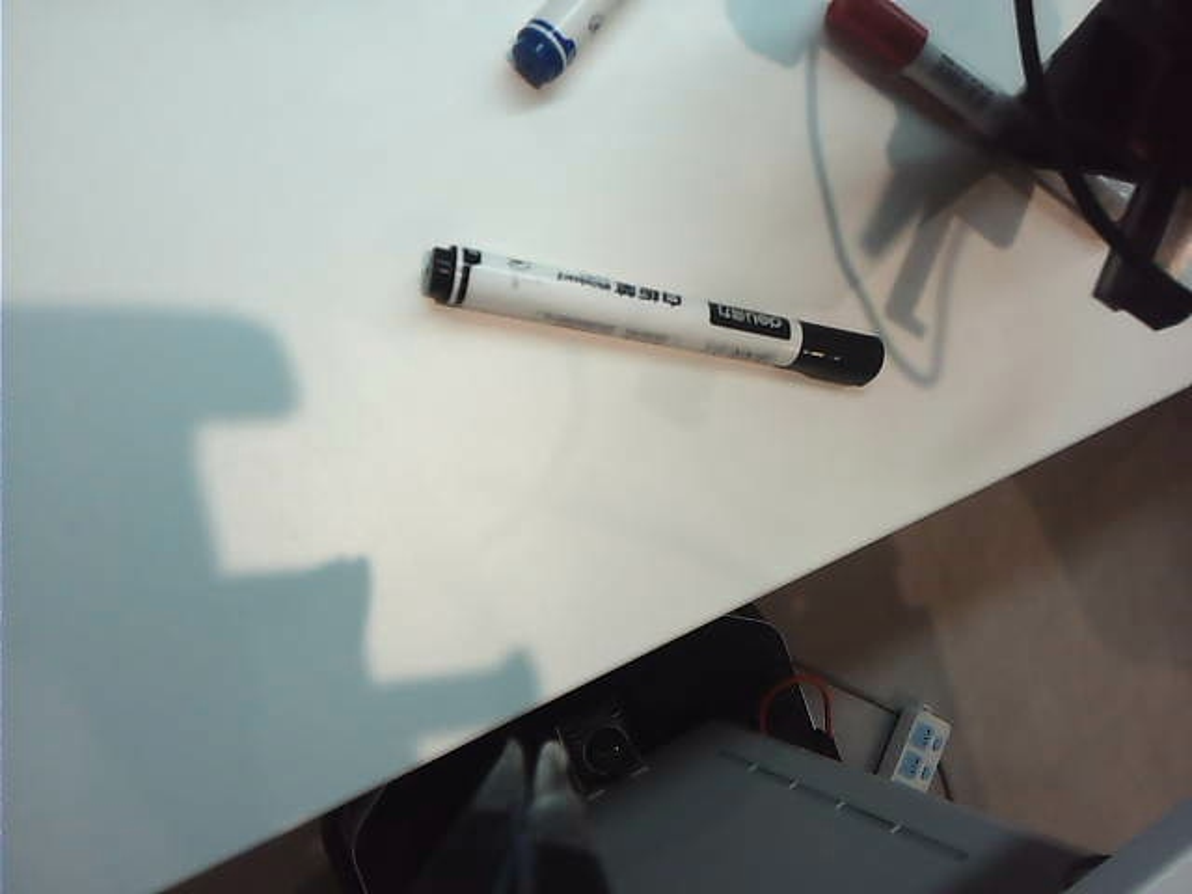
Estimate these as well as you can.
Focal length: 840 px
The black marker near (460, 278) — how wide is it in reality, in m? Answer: Around 0.016 meters
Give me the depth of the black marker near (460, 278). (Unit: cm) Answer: Around 22.4 centimeters
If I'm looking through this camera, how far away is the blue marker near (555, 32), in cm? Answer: Around 23.4 centimeters
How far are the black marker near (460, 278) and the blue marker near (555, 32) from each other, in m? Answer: Around 0.074 meters
